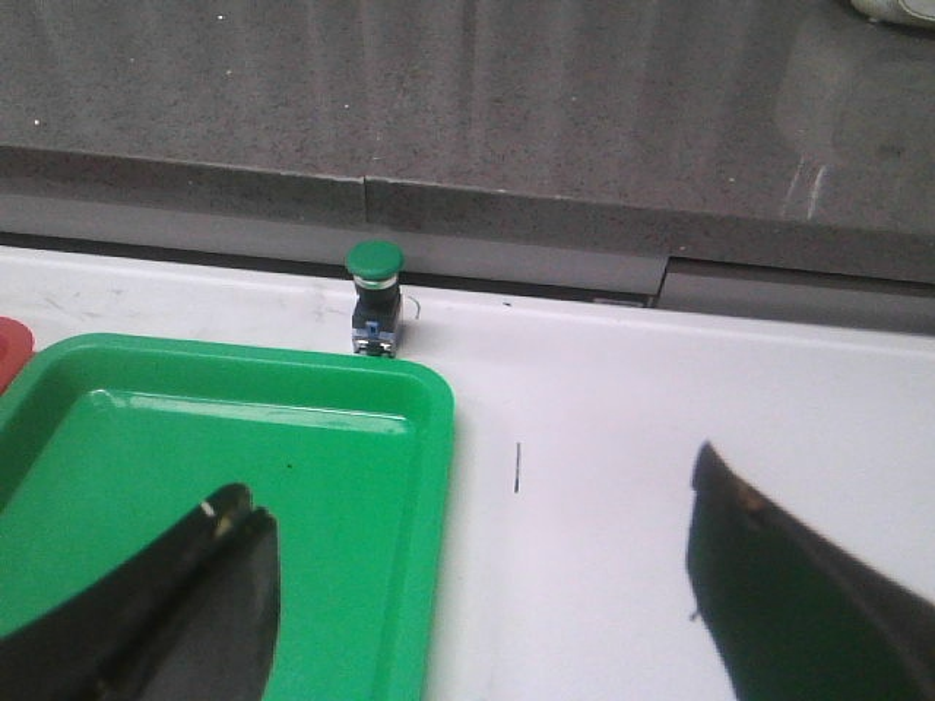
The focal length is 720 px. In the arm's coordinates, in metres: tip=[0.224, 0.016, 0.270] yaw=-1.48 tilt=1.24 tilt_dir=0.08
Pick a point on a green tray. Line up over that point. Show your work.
Green tray: pixel (124, 430)
Spot straight below the gripper: below the picture
Error right in the picture ≈ -0.206 m
Error up in the picture ≈ 0.236 m
Picture right, in the arm's axes = (cos(yaw), sin(yaw)) = (cos(-1.48), sin(-1.48)) = (0.091, -0.996)
Picture up, in the arm's axes = (-sin(yaw), cos(yaw)) = (0.996, 0.091)
Move = error right × picture right + error up × picture up = -0.206 × (0.091, -0.996) + 0.236 × (0.996, 0.091) = (0.216, 0.227) m
New position = tip + move = (0.224, 0.016) + (0.216, 0.227) = (0.440, 0.243) m
Length of the move = √(0.216² + 0.227²) = 0.313 m
Lined up before moving (within 0.02 m)? 0.313 ≥ 0.02, so no
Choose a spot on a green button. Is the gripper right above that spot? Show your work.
Green button: pixel (371, 259)
Spot straight below the gripper: below the picture
Error right in the picture ≈ -0.060 m
Error up in the picture ≈ 0.324 m
Picture right, in the arm's axes = (cos(yaw), sin(yaw)) = (cos(-1.48), sin(-1.48)) = (0.091, -0.996)
Picture up, in the arm's axes = (-sin(yaw), cos(yaw)) = (0.996, 0.091)
Move = error right × picture right + error up × picture up = -0.060 × (0.091, -0.996) + 0.324 × (0.996, 0.091) = (0.317, 0.089) m
New position = tip + move = (0.224, 0.016) + (0.317, 0.089) = (0.541, 0.105) m
Length of the move = √(0.317² + 0.089²) = 0.329 m
Lined up (within 0.02 m)? 0.329 ≥ 0.02, so no
